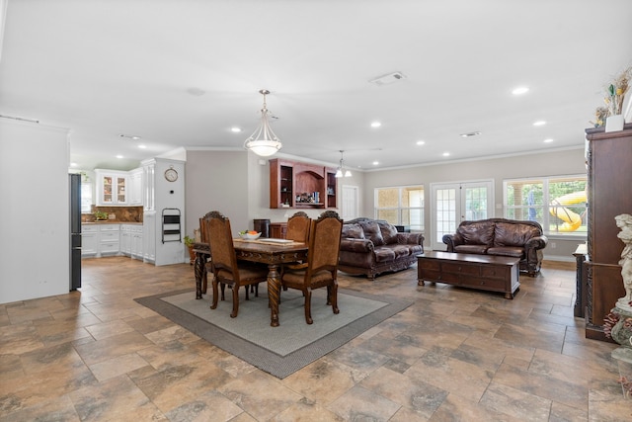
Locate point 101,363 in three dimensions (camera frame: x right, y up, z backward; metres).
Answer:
(-1.64, -1.16, -2.37)

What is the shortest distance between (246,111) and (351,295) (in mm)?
2934

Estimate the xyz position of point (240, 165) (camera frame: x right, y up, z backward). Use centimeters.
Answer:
(-164, 99, -673)

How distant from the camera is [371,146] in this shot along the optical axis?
6.79m

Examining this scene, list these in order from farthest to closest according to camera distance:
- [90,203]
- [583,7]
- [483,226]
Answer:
[90,203] → [483,226] → [583,7]

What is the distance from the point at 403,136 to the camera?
19.4ft

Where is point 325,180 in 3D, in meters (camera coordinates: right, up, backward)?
(0.25, 0.81, -8.21)

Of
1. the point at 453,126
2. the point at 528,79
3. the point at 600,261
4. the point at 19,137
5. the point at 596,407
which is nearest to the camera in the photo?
the point at 596,407

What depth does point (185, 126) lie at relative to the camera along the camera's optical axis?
5.11 metres

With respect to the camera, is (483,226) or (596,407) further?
(483,226)

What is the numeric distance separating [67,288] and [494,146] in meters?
8.22

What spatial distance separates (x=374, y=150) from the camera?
23.7 ft

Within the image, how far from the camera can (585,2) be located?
6.88 feet

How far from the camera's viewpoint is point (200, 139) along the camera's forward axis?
6020 mm

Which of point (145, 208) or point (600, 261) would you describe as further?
point (145, 208)

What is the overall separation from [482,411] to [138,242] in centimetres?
776

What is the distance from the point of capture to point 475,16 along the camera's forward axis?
2230 mm

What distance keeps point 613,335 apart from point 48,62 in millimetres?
5325

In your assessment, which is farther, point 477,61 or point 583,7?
point 477,61

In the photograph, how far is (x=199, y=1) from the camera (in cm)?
205

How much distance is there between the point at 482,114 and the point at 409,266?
3.10 m

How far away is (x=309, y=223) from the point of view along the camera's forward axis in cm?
415

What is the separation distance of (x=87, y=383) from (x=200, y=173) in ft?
16.9
